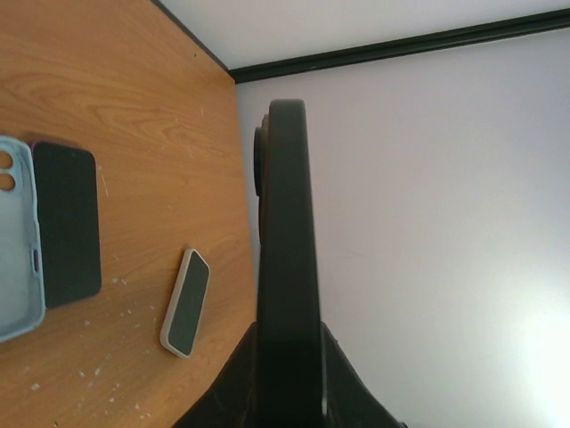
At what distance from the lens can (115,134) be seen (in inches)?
15.97

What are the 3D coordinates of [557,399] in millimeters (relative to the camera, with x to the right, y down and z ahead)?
(613, 412, 770)

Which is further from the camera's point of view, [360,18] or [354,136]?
[354,136]

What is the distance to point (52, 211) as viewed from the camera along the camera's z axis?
0.304 metres

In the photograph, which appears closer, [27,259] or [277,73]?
[27,259]

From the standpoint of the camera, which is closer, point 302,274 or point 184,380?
point 302,274

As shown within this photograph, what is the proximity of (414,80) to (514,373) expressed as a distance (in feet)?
2.327

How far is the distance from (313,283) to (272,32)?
74.9 cm

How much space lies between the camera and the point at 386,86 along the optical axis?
2.704ft

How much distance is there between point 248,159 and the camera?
89.3cm

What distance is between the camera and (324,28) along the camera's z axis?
0.707 meters

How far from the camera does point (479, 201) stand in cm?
79.1

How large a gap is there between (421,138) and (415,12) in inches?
10.43

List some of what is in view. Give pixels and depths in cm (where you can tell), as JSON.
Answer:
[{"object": "black slab", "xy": [68, 222], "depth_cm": 31.9}, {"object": "light-blue case", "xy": [13, 242]}, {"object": "phone", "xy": [285, 232], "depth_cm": 7.4}]

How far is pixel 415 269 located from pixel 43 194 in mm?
761

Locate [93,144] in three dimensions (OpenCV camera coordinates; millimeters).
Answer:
(-202, -75, 370)

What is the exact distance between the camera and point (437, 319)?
820 millimetres

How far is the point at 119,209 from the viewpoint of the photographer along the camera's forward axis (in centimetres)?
40.2
